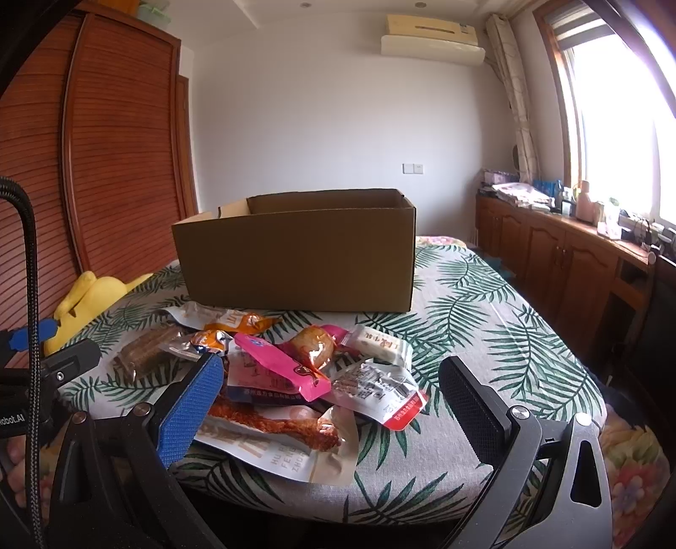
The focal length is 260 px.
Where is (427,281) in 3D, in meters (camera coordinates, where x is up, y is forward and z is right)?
(-0.001, 0.368, 0.143)

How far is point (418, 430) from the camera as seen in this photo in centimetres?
15.3

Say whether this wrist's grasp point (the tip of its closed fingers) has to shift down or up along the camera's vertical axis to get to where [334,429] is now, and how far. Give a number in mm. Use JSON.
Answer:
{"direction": "down", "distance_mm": 58}

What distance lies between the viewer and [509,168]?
1.773 meters

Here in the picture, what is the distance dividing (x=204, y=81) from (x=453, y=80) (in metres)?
2.229

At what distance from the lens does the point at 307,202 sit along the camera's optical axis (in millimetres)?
480

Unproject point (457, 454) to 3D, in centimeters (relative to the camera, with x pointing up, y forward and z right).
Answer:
(-11.4, 12.8, 8.3)

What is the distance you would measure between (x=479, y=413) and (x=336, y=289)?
0.765ft

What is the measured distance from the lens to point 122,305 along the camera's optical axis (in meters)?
0.353

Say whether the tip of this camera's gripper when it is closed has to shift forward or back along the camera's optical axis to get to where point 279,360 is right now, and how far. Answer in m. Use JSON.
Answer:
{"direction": "forward", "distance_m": 0.043}

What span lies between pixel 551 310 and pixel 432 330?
4.525 ft

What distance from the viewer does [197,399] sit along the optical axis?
7.9cm

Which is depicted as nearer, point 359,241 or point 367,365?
point 367,365

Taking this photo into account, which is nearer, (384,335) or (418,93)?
(384,335)

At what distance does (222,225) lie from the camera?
0.910 ft

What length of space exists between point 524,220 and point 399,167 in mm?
1079

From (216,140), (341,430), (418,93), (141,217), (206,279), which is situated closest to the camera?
(341,430)

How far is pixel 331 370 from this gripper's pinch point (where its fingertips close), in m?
0.098

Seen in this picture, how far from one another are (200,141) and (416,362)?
2.523 metres

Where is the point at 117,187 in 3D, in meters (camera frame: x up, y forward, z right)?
(0.372, 0.729, -0.856)

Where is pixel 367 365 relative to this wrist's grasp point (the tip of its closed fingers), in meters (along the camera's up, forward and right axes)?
(-0.030, 0.066, 0.028)

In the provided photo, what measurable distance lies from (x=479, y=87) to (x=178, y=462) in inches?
104.89

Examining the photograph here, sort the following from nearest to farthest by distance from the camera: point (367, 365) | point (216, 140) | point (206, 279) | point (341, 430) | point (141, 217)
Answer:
point (341, 430) < point (367, 365) < point (206, 279) < point (141, 217) < point (216, 140)

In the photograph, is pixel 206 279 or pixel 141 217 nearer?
pixel 206 279

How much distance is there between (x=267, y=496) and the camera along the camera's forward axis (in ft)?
0.381

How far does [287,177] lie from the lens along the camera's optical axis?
2040mm

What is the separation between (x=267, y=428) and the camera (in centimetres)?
14.6
